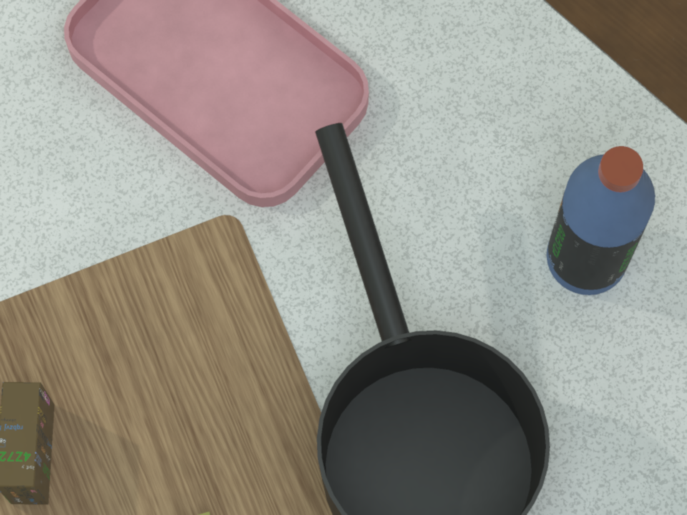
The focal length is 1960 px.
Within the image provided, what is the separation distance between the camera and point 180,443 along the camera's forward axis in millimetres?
1524

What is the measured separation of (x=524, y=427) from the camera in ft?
4.963

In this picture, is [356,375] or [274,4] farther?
[274,4]

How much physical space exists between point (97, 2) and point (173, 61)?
8.4cm

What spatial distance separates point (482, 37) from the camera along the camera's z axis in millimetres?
1628

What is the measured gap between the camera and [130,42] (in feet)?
5.329

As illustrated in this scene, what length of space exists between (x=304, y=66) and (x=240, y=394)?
0.281 meters

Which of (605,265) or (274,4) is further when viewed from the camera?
(274,4)

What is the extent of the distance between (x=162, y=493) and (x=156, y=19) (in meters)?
0.398

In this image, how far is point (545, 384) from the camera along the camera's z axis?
1539mm

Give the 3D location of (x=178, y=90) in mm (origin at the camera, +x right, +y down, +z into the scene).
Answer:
(-136, -137, 1611)

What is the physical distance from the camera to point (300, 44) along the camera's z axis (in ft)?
5.326

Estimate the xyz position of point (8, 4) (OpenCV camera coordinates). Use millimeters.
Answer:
(-280, -211, 1638)

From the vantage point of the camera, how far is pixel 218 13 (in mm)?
1632

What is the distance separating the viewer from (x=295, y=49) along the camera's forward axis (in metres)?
1.622

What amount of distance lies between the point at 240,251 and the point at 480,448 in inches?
9.80

